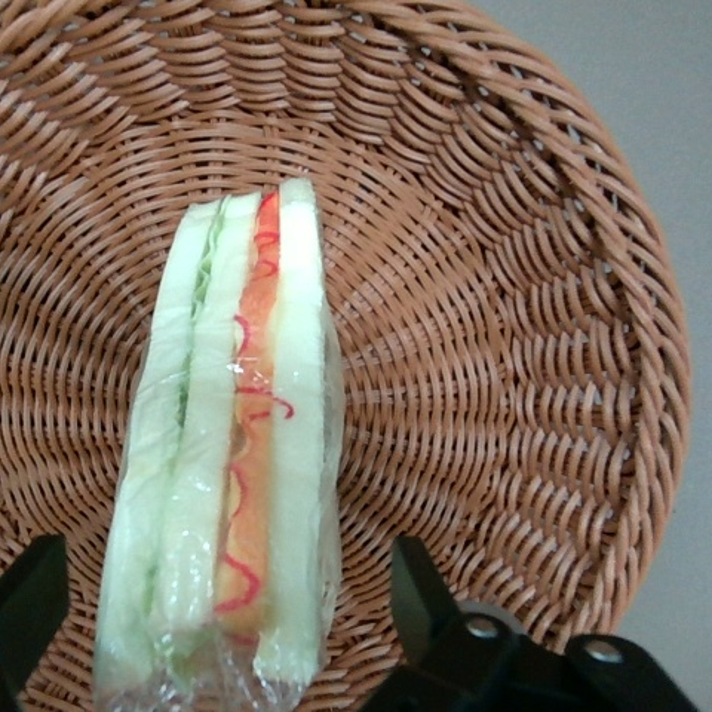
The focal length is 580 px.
- If you swept your gaze across the photo from one side edge to the other, which edge, right or left, should you start from to reach the sandwich as early as possible?
- left
- Which side of the frame, right or left, is free of the sandwich?
- right
